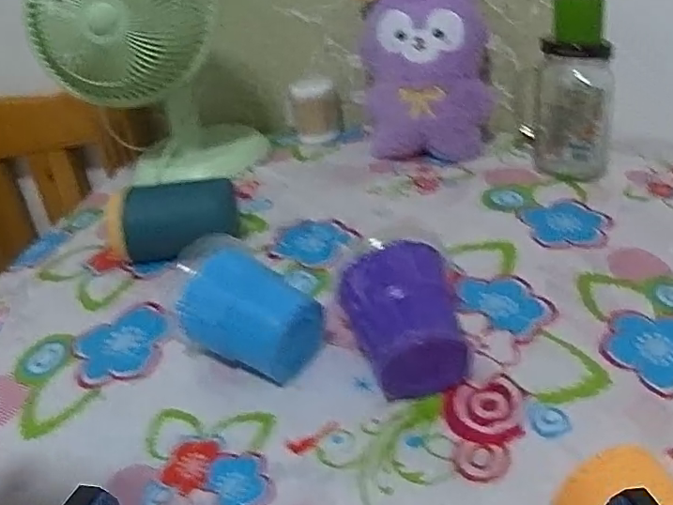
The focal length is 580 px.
Which direction should the green lid be nudged, right or left, to bring it sideways toward the blue cup seen at [237, 306] in the picture?
Options: right | left
left
On a slide of this picture viewed from its printed side, which way from the green lid is the blue cup seen at [237, 306], right or left?
Options: left | right
left
